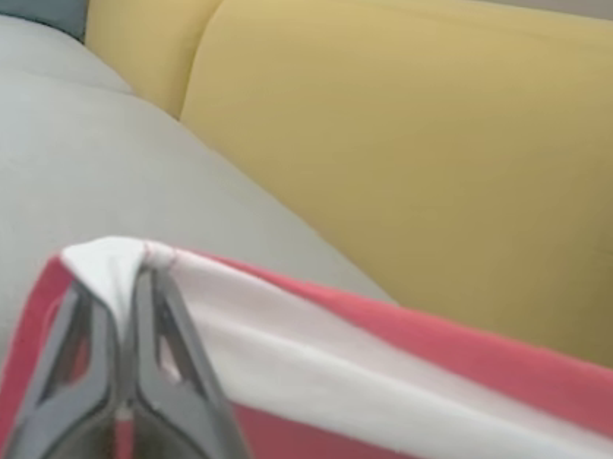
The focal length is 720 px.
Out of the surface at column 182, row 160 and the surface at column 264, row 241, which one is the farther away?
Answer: The surface at column 182, row 160
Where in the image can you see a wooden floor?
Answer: This image doesn't seem to have a wooden floor in it.
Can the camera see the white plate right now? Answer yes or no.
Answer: No
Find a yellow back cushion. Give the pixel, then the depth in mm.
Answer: column 499, row 155, 805 mm
